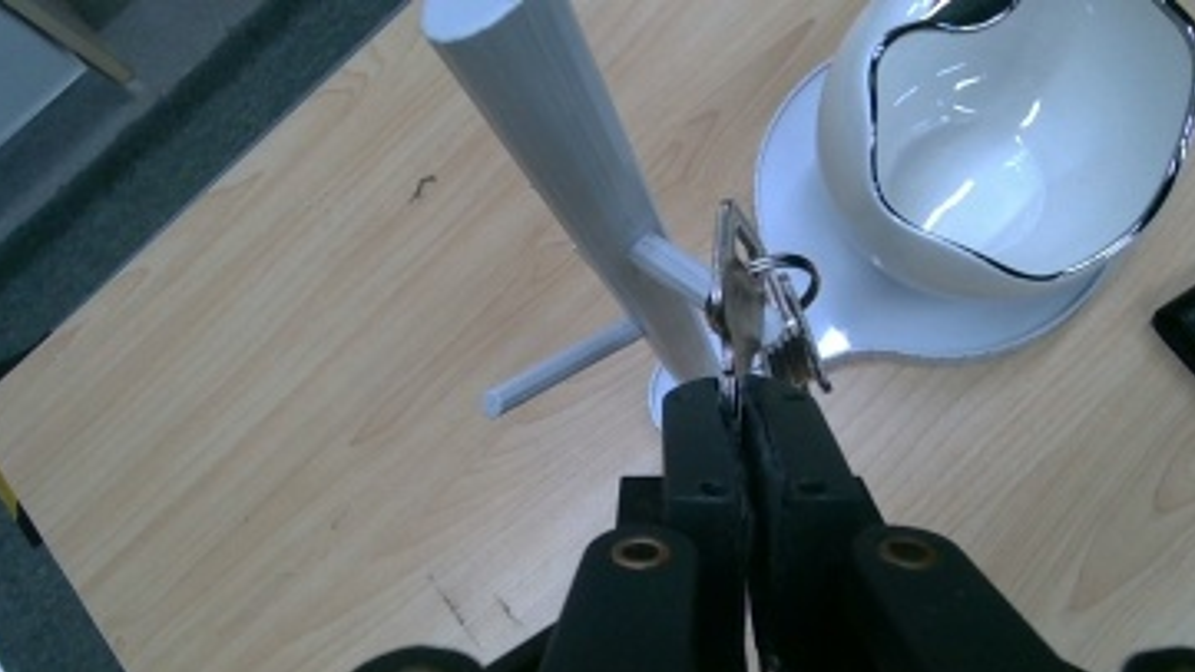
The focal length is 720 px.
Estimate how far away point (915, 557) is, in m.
0.071
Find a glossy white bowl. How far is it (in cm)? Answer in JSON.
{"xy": [1007, 107], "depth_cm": 32.4}
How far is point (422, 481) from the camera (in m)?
0.355
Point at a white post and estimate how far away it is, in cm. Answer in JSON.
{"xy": [511, 41], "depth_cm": 10.3}
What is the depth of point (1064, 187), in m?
0.313
